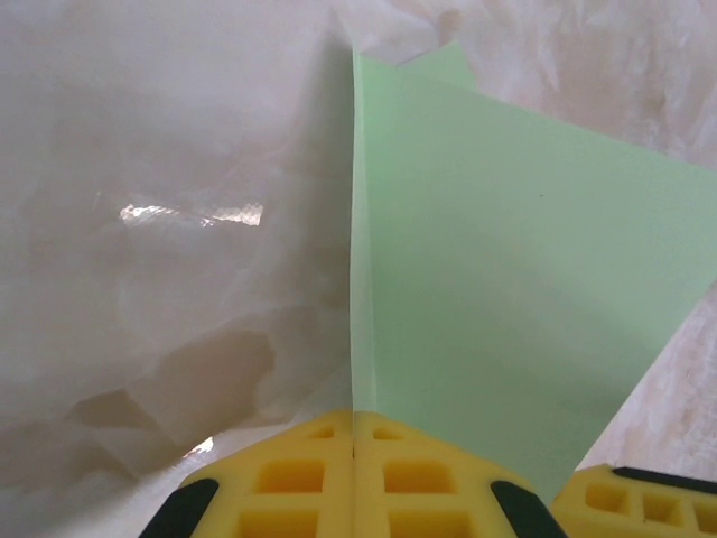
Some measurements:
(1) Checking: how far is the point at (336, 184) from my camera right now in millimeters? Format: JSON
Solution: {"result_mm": 104}
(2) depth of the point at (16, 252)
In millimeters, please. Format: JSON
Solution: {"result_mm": 72}
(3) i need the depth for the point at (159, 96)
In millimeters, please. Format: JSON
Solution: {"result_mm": 80}
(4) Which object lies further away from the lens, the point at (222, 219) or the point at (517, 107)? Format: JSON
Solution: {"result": "point at (517, 107)"}
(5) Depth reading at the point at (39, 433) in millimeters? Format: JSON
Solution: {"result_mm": 78}
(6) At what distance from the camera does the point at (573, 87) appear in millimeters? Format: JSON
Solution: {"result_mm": 153}
